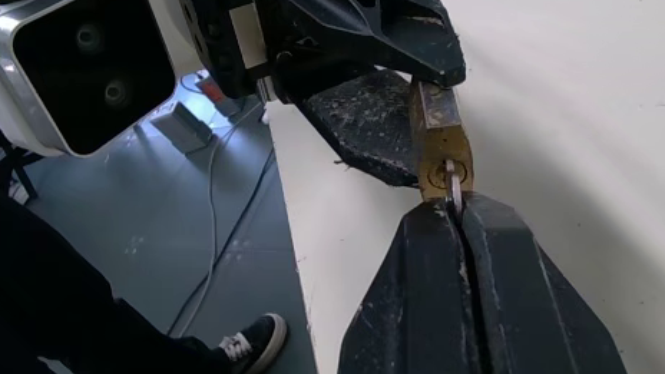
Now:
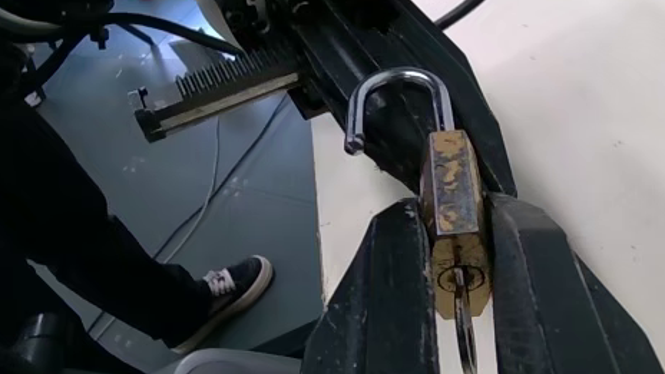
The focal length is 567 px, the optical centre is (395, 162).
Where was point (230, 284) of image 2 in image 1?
[246, 347]
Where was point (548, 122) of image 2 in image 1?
[499, 123]
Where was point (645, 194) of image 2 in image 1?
[596, 171]
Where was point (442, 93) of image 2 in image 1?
moved
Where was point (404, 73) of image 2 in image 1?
moved
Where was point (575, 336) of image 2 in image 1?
on the gripper
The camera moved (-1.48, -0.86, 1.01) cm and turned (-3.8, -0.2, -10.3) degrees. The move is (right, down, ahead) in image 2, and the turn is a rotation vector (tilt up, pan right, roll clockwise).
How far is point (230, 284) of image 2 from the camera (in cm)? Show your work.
In image 1: (246, 347)
Lens distortion: small
Without the rotation = (246, 347) rotated by (3.8, 0.2, 10.3) degrees = (224, 278)
Parallax in x = 224 − 230 = -6 px, too small to triangulate
Depth ≈ 101.3 cm
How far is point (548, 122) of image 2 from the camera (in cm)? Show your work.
In image 1: (499, 123)
Lens distortion: small
Without the rotation = (499, 123) rotated by (3.8, 0.2, 10.3) degrees = (510, 105)
Parallax in x = 510 − 548 = -38 px
Pixels from centre = 510 − 395 = 115 px
Depth = (focal length × move right − pixels from centre × move ahead) / parallax = (567 × (-1.48) − 115 × 1.01) / (-38) = (-839.16 − 116.15) / (-38) = -955.31 / (-38) = 25.1 cm
